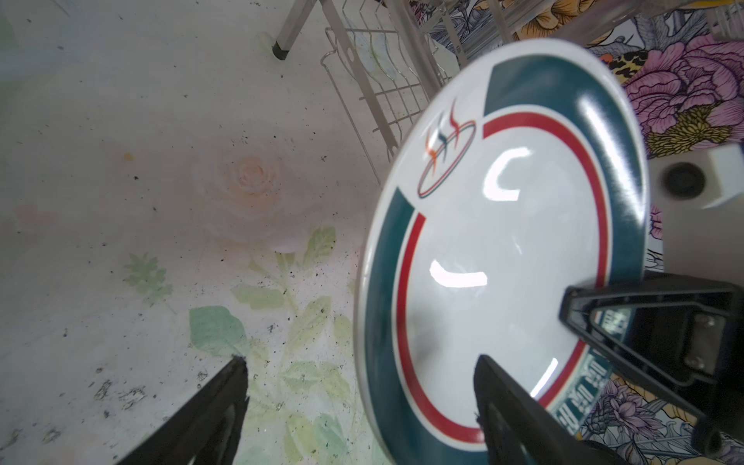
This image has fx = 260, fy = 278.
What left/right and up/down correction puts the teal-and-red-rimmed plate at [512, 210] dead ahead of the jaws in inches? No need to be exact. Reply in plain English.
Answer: The in-plane displacement between the gripper axis and the teal-and-red-rimmed plate amounts to 3 inches to the right and 2 inches up.
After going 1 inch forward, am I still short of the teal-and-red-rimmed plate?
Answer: yes
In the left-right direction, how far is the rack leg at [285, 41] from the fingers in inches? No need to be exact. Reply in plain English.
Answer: Relative to the jaws, the side-to-side position of the rack leg at [285, 41] is 3 inches to the left.
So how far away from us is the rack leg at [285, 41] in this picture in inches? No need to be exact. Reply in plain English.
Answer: The camera is separated from the rack leg at [285, 41] by 11 inches.
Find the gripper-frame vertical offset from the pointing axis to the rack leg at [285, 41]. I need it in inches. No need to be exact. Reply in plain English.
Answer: The up/down offset of the rack leg at [285, 41] from the tool axis, in the gripper frame, is 5 inches up.
